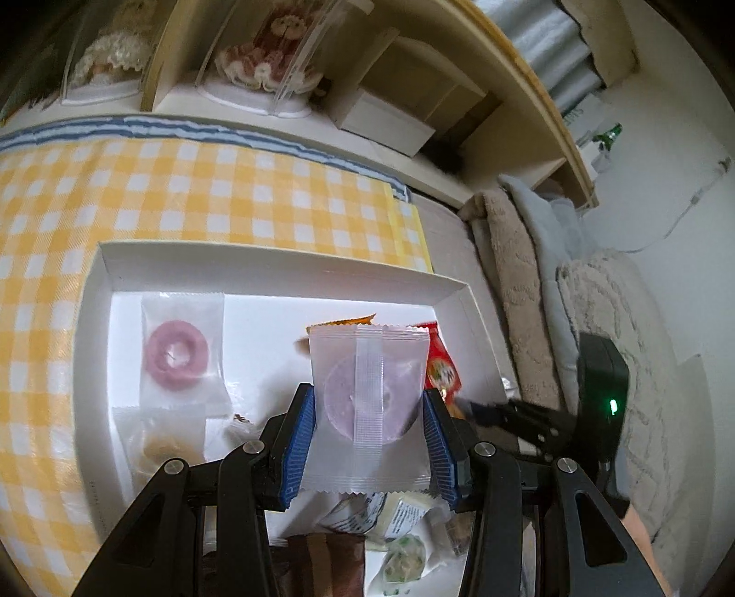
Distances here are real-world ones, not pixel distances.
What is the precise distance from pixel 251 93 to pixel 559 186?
728mm

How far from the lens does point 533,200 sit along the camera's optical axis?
1.332 feet

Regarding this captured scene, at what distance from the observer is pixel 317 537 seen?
0.136 meters

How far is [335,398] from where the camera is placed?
4.55 inches

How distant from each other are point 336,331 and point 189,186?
0.164 meters

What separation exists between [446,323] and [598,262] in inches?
17.17

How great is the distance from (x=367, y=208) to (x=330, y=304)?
11.3cm

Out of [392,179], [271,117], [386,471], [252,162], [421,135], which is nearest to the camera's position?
[386,471]

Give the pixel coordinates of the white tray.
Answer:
(285, 261)

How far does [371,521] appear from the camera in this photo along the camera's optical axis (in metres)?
0.159

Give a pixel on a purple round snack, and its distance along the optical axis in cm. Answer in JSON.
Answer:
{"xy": [370, 399], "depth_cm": 11.5}

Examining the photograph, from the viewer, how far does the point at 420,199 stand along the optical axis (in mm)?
401

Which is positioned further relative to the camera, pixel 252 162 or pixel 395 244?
pixel 395 244

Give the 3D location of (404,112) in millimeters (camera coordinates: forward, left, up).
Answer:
(339, -53, 302)

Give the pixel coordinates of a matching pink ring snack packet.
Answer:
(182, 353)

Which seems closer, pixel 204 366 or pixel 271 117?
pixel 204 366

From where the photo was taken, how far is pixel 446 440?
8.5 centimetres

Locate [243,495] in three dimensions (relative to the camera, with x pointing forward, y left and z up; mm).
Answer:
(58, 31, -43)

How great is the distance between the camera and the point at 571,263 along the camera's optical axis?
0.372 metres

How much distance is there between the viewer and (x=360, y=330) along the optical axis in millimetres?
115
